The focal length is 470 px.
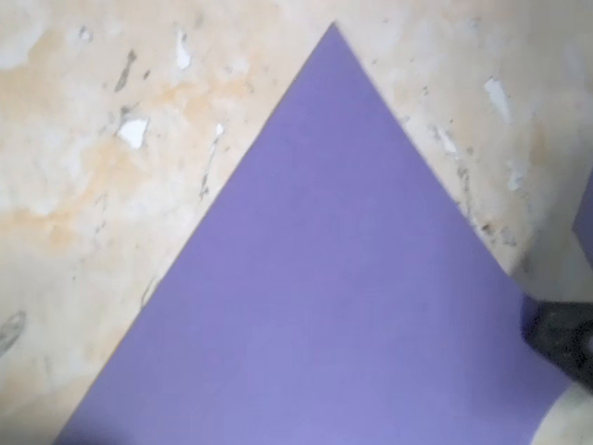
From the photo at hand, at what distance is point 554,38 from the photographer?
10.13 inches

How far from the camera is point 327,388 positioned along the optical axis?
14.0 cm

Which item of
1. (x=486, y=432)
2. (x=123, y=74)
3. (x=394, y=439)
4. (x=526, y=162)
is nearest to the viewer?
(x=123, y=74)

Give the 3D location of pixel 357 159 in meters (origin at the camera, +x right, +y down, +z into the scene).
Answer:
(0.016, -0.017, 0.158)

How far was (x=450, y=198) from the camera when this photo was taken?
19.0cm

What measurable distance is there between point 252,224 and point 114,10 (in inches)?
2.35

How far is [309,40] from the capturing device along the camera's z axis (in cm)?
14.9

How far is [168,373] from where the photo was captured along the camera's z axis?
0.104 m

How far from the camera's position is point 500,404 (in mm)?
201

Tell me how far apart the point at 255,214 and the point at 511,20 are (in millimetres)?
156

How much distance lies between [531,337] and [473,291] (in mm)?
29

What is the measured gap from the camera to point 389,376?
15.9cm

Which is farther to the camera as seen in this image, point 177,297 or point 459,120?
point 459,120

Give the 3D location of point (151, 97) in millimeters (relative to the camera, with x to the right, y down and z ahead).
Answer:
(-34, -28, 108)

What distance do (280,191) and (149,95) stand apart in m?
0.044

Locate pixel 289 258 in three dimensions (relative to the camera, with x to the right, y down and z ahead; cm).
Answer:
(-0.3, 0.9, 13.5)

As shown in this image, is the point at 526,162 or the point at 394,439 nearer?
the point at 394,439

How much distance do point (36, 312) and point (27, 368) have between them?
0.035ft

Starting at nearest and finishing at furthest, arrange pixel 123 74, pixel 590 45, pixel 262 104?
pixel 123 74 < pixel 262 104 < pixel 590 45

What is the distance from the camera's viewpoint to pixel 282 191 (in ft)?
0.443

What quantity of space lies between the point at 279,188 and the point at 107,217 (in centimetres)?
5.2

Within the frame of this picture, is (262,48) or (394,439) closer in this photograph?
(262,48)

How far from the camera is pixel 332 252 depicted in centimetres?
14.6
